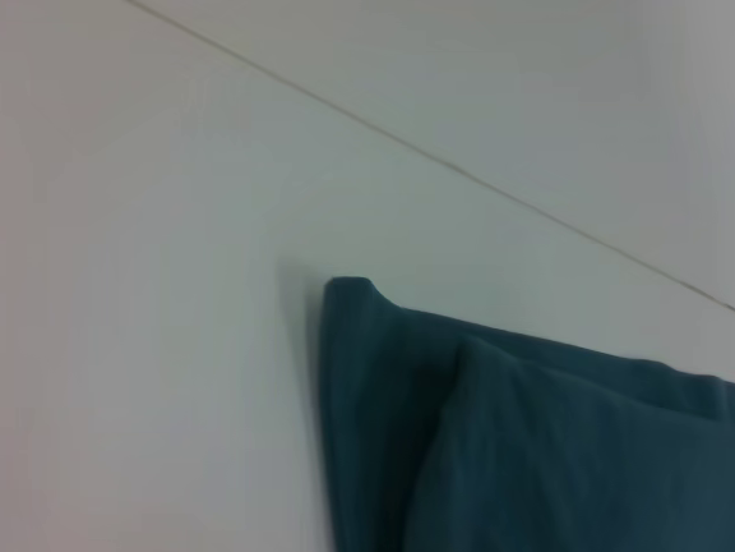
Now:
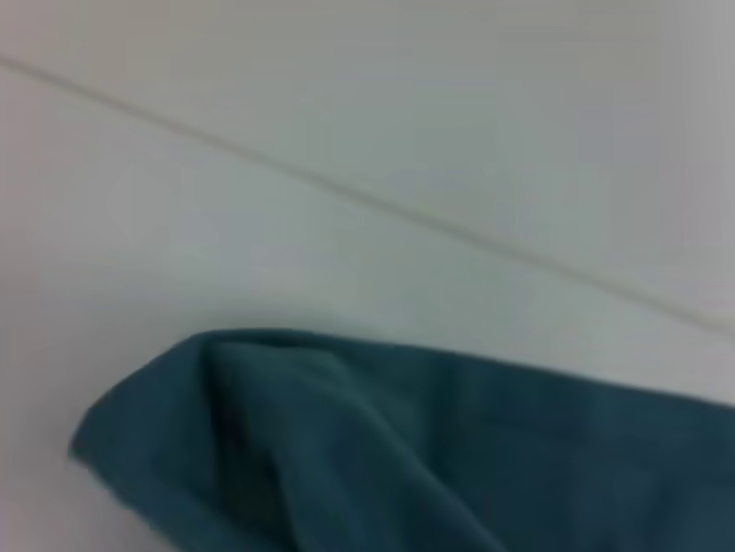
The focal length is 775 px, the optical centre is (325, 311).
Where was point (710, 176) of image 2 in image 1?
[708, 166]
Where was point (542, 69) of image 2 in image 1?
[538, 35]
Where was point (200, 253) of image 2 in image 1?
[149, 135]
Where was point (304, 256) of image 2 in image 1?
[272, 161]
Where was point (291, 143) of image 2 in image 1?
[265, 47]
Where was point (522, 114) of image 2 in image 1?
[517, 71]
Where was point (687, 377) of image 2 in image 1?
[693, 355]
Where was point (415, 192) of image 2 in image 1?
[401, 121]
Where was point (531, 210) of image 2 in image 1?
[526, 162]
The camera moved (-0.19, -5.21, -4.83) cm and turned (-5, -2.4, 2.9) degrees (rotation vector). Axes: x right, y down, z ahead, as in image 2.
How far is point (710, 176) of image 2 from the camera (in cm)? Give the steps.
Match in image 1: (708, 166)
Lens distortion: small
With the camera's turn undone = (708, 166) rotated by (5, 2.4, -2.9) degrees = (748, 70)
Disparity in y = 70 - 176 = -106 px
Pixels from centre = 70 - 311 = -241 px
Depth = (focal length * move down - pixels from centre * move ahead) / disparity = (775 * (-5.21) - (-241) * (-4.83)) / (-106) = (-4037.75 - 1164.03) / (-106) = -5201.78 / (-106) = 49.1 cm
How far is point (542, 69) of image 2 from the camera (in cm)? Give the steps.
Match in image 1: (538, 35)
Lens distortion: small
With the camera's turn undone = (538, 35) rotated by (5, 2.4, -2.9) degrees = (565, -60)
Disparity in y = -60 - 69 = -129 px
Pixels from centre = -60 - 311 = -371 px
Depth = (focal length * move down - pixels from centre * move ahead) / disparity = (775 * (-5.21) - (-371) * (-4.83)) / (-129) = (-4037.75 - 1791.93) / (-129) = -5829.68 / (-129) = 45.2 cm
